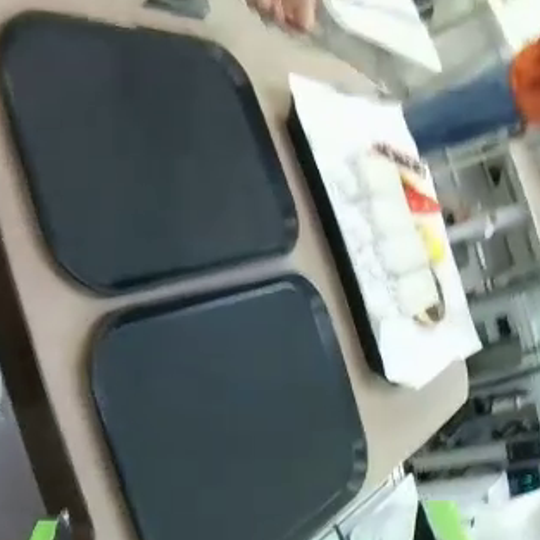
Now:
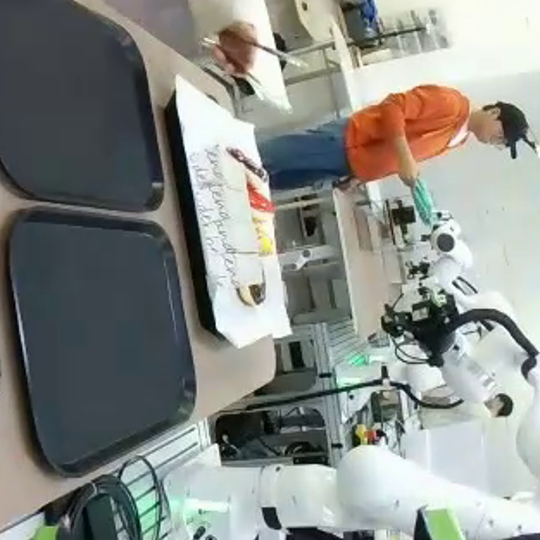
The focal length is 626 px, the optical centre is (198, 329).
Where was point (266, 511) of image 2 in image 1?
out of view
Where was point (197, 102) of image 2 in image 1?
[324, 101]
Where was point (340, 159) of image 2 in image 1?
[509, 106]
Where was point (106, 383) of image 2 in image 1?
[248, 486]
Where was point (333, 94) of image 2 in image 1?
[488, 35]
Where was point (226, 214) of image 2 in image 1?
[381, 232]
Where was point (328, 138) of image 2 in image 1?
[492, 85]
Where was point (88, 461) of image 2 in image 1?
out of view
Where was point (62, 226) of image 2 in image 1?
[166, 316]
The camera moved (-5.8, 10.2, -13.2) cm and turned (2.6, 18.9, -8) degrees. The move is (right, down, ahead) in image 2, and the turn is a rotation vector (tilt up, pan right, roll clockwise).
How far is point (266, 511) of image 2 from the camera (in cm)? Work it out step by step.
Same point in image 1: out of view, so can't triangulate
Depth by eye ≈ 108.6 cm
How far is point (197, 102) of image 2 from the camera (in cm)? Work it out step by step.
Same point in image 1: (324, 101)
Lens distortion: too large to triangulate
Depth by eye ≈ 93.0 cm
